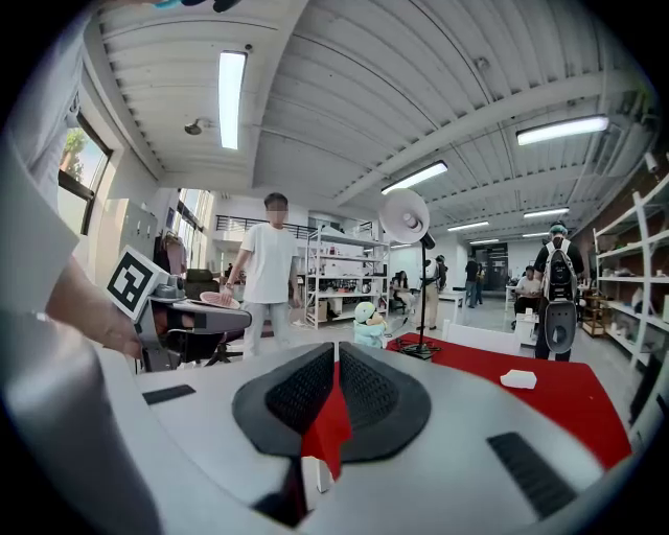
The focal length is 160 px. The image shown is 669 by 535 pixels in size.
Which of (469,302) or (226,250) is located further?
(226,250)

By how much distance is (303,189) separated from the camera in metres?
3.248

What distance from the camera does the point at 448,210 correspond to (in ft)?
12.212

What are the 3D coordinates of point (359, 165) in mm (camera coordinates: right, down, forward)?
(354, -1712, 2403)

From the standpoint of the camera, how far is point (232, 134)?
120.2cm

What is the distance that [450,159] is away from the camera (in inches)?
75.00

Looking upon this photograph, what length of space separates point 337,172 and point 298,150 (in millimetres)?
831

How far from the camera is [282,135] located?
1.615 m

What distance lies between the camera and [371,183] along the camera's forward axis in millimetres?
2590

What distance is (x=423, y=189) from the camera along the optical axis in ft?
9.668

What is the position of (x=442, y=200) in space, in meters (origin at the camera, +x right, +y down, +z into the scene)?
(2.483, -1.573, 3.187)

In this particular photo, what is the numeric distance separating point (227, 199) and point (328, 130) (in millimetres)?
7952

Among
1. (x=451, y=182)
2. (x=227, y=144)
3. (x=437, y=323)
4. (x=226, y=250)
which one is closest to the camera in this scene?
(x=227, y=144)

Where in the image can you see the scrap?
[518, 378]

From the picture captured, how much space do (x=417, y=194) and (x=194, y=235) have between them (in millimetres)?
7443

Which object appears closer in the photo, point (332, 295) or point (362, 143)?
point (362, 143)

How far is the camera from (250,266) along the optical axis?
1.219m

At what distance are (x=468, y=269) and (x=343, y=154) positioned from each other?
16.272ft
